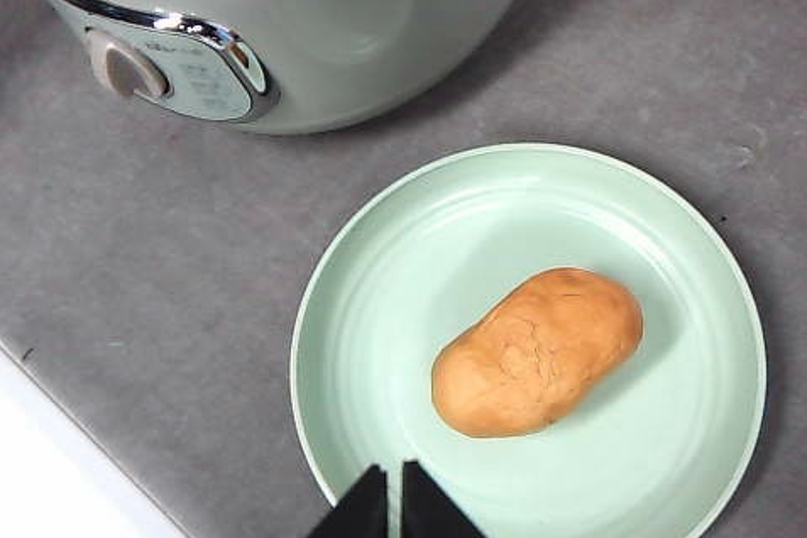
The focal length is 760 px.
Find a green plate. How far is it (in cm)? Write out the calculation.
Pixel: (598, 498)
Edges: (300, 311), (758, 420)
Span in pixels = √((758 - 300)² + (420 - 311)²) = 471 px
True span ≈ 19.7 cm
Distance = focal length · true span / span in pixels = 760 · 19.7 / 471 = 31.8 cm
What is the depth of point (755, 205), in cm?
34.9
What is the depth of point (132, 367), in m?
0.394
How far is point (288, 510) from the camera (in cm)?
35.7
